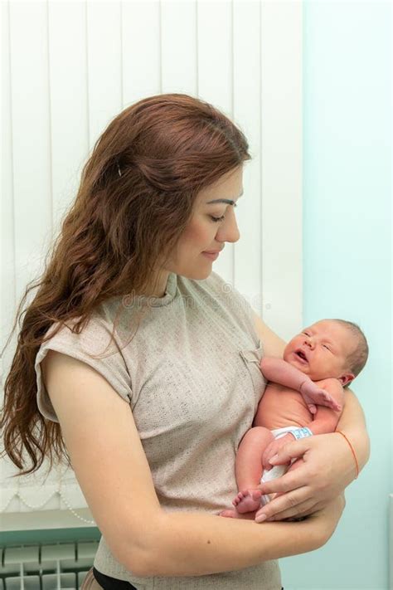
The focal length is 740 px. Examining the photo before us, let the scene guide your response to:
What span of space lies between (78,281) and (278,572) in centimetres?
74

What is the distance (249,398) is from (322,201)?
96 centimetres

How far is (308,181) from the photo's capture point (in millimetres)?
2283

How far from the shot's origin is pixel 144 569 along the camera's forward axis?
4.04 ft

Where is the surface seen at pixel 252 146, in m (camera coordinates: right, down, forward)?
(0.16, -0.44, 2.16)

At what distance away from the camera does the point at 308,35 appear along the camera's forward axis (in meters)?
2.24

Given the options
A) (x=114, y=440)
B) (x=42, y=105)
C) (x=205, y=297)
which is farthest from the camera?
(x=42, y=105)

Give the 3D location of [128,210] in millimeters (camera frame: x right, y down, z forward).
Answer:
(-127, -158, 1377)

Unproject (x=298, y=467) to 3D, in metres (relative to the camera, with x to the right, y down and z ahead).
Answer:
(0.19, 0.32, 1.38)

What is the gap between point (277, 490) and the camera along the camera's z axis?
136 centimetres

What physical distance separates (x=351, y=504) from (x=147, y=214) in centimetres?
145

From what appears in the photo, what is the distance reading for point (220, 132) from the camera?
4.64 feet

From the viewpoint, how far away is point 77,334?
1.32 metres

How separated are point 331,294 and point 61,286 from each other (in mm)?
1155

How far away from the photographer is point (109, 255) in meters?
1.39

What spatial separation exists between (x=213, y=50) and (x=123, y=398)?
1219mm

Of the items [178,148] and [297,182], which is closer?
[178,148]

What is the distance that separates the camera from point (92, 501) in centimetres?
126

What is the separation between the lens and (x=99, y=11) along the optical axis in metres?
2.06

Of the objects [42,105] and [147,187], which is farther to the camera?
[42,105]

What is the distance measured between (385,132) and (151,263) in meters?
1.22

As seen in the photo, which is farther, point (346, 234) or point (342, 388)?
point (346, 234)

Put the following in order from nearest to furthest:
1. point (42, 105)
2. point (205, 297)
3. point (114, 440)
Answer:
point (114, 440) → point (205, 297) → point (42, 105)
